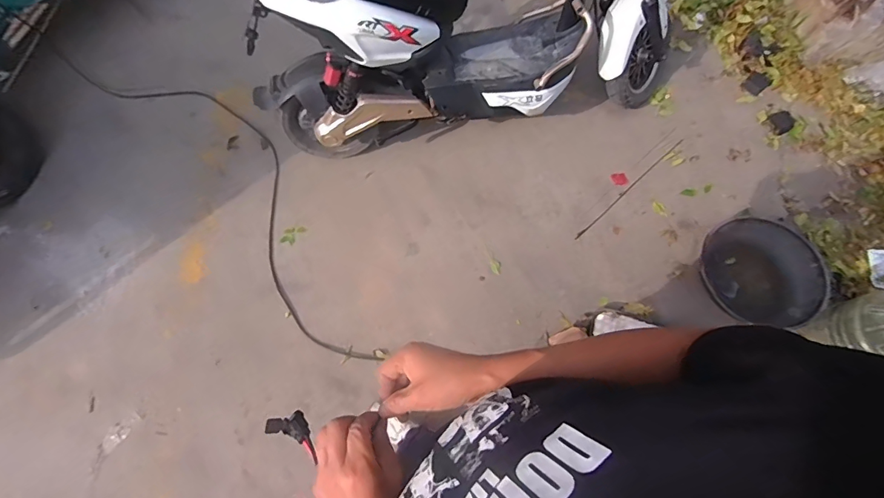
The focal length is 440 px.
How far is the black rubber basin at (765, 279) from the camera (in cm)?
143.3
